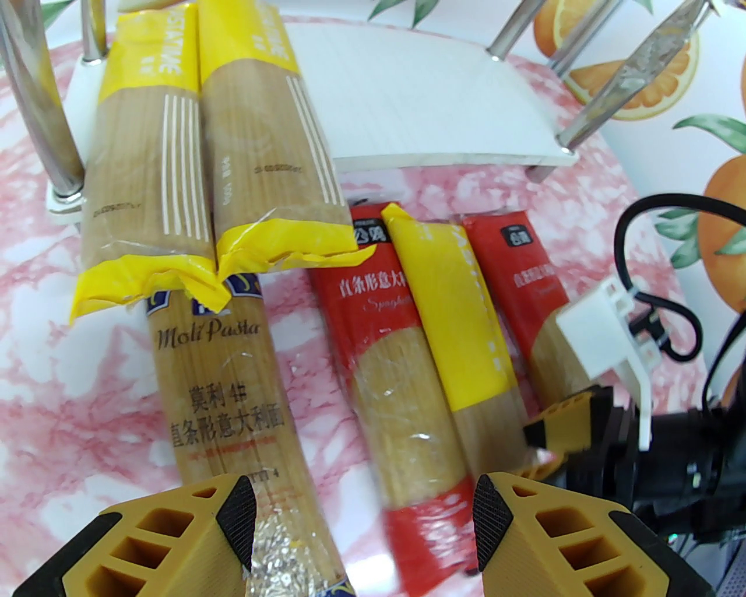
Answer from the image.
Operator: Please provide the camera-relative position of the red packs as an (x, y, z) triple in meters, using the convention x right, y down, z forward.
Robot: 0.007, 0.031, 0.248
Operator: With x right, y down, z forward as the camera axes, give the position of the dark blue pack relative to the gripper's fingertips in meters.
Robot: -0.068, 0.009, 0.120
